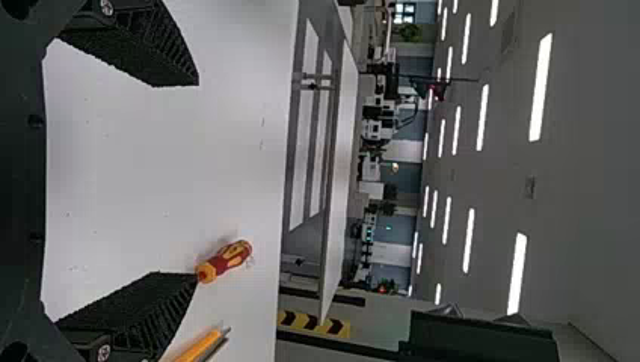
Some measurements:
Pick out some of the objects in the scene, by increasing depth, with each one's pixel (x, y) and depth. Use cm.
1. red yellow screwdriver: [233, 255]; 42.3 cm
2. green plant: [408, 32]; 1256.9 cm
3. green plant: [388, 208]; 1384.8 cm

